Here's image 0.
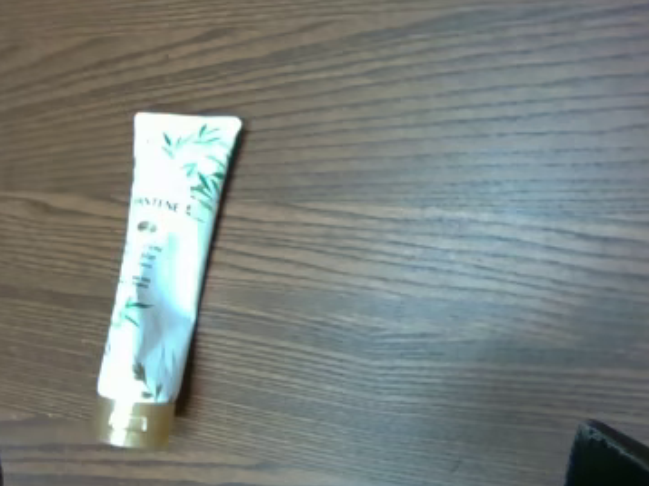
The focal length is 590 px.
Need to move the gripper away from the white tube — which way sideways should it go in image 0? right
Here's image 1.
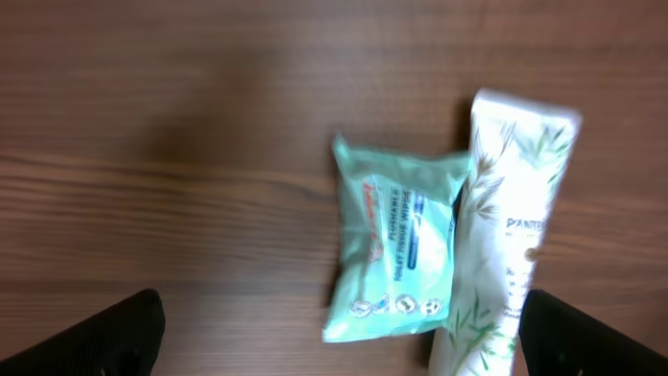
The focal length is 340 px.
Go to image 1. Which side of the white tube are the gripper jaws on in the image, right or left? left
